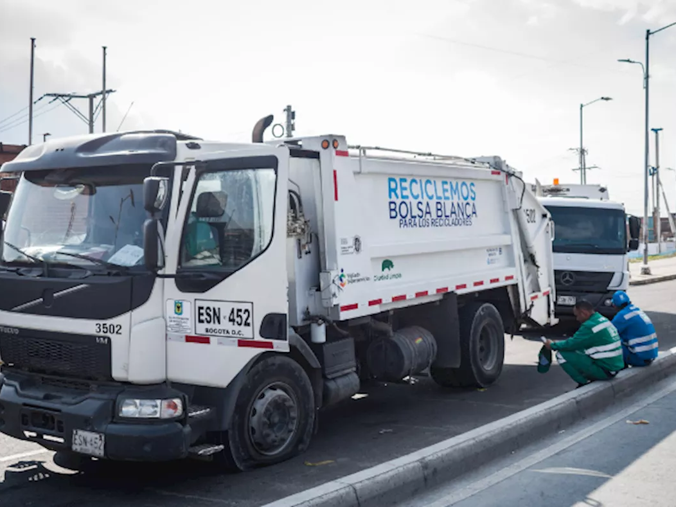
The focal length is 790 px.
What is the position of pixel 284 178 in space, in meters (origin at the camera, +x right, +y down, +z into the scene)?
(-0.41, -0.57, 6.02)

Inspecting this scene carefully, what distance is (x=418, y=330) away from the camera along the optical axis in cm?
835

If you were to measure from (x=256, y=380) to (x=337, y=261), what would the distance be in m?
1.30

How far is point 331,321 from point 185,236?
156 centimetres

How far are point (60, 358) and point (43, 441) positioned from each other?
588 mm

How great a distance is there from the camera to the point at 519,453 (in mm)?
6594

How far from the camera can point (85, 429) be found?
17.8ft

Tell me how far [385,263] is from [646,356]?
3.84 meters

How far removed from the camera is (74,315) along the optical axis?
18.6 feet

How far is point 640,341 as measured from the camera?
9255mm

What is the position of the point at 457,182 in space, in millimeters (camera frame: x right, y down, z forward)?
(1367, -806, 8960)

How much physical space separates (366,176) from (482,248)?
2567 millimetres

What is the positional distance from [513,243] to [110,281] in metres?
5.95

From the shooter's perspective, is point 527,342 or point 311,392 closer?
point 311,392

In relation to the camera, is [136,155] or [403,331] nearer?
[136,155]

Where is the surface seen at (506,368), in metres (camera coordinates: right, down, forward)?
(2.35, 1.61, 10.94)

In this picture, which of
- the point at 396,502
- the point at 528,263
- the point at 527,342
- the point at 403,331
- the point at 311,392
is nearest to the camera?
the point at 396,502

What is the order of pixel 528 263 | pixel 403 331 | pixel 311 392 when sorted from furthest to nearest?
pixel 528 263
pixel 403 331
pixel 311 392

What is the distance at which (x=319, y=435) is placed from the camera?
730 cm

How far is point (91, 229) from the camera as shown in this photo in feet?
19.0

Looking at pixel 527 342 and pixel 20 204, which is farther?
pixel 527 342

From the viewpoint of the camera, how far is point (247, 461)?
6.02m

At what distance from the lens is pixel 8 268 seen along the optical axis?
6145 millimetres
